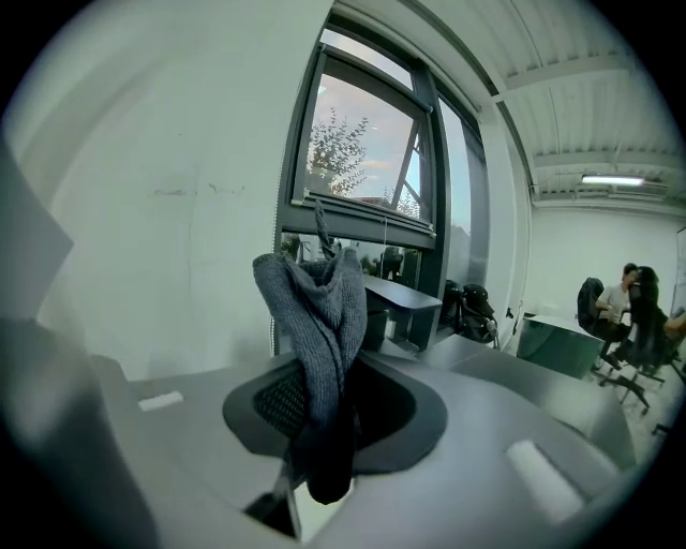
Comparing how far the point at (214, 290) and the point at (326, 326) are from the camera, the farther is the point at (214, 290).
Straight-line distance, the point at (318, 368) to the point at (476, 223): 169.0 centimetres.
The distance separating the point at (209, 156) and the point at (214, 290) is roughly 15.9 centimetres.
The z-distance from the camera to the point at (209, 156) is 13.6 centimetres.
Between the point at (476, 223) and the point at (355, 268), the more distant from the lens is the point at (476, 223).
